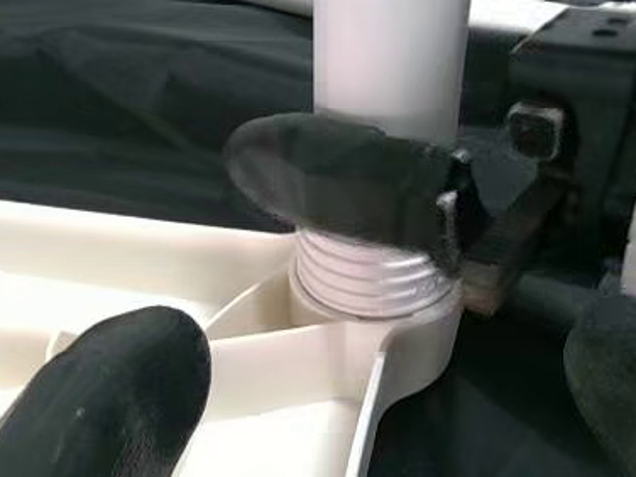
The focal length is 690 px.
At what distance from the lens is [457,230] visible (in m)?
0.154

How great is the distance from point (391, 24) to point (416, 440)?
114mm

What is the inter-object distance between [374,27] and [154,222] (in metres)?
0.109

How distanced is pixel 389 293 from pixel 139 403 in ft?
0.381

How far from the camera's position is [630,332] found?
0.271 ft

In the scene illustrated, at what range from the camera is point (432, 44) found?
0.166m

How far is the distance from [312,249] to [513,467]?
0.275ft

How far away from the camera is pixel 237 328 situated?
210 mm

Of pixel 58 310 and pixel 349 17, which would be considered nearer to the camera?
pixel 349 17

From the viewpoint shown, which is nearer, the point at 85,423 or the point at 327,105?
the point at 85,423

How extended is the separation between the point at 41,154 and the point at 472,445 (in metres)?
0.235

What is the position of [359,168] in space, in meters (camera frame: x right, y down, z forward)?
(0.010, -0.016, 0.163)

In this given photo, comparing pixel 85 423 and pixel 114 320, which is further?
pixel 114 320

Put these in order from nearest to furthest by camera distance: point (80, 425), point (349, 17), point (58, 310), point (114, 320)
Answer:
point (80, 425) < point (114, 320) < point (349, 17) < point (58, 310)

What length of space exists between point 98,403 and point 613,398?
6.3 centimetres

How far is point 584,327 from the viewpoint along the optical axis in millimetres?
94

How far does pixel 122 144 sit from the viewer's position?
0.324 m

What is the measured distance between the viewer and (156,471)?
0.080 meters

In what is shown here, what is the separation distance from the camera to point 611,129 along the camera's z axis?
14.4 centimetres

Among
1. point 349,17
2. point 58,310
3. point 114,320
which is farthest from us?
point 58,310

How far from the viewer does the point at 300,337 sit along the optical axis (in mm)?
191

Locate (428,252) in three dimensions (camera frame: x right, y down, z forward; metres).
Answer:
(0.026, 0.004, 0.163)

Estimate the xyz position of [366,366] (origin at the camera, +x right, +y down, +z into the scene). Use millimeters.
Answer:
(14, 36, 192)
